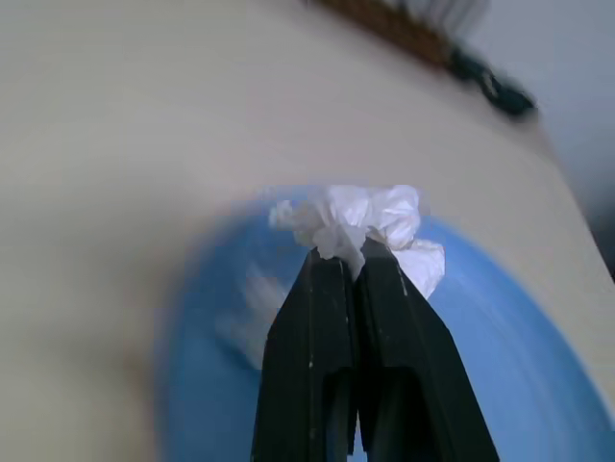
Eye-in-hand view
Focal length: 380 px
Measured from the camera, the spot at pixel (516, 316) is 22 cm away.
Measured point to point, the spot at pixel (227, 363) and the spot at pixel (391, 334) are 9 cm apart.
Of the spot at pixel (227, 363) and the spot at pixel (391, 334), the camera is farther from the spot at pixel (227, 363).
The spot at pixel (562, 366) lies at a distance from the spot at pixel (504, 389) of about 5 cm.
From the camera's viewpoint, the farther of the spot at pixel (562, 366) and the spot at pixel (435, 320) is the spot at pixel (562, 366).
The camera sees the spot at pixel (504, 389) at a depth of 19 cm.
